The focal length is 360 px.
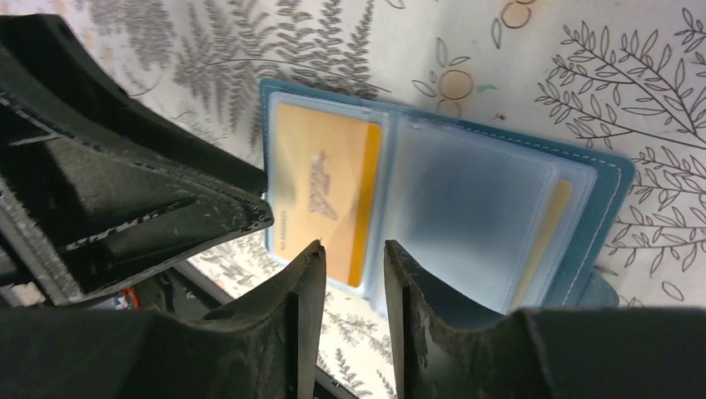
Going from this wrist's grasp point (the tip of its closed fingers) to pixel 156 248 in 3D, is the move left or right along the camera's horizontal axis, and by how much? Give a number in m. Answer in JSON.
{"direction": "left", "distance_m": 0.085}

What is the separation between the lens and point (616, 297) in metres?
0.125

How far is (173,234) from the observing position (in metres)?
0.154

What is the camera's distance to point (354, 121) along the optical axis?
0.156 m

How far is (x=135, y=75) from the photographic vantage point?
0.262 metres

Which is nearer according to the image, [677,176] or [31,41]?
[677,176]

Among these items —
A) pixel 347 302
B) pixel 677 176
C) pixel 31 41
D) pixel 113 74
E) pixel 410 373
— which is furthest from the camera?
pixel 113 74

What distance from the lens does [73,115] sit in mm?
125

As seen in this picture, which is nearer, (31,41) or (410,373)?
(410,373)

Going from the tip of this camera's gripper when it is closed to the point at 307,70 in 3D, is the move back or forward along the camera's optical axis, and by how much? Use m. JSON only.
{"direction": "forward", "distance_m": 0.023}

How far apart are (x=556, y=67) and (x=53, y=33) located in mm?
194

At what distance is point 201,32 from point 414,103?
14.1cm

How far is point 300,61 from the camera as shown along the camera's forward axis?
173mm

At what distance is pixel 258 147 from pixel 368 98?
82 mm

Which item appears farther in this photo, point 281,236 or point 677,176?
point 281,236

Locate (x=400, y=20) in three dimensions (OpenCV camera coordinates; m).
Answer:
(0.017, -0.071, 0.139)

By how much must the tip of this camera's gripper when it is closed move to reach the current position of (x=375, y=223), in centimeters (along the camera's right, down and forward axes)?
(0.9, -0.9, 1.8)

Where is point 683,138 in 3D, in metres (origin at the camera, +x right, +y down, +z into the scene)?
(0.095, -0.019, 0.103)

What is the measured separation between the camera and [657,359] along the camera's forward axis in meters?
0.031

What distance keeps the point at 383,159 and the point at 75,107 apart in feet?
0.451

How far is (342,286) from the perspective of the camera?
0.634ft

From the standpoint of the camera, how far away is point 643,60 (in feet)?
0.337

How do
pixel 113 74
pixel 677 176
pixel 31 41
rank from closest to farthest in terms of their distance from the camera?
pixel 677 176 → pixel 31 41 → pixel 113 74

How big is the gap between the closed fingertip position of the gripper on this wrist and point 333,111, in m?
0.061

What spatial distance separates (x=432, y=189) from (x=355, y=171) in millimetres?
37

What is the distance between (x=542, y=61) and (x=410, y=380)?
0.347ft

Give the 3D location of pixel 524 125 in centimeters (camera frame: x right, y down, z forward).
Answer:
(5.9, -2.8, 12.6)
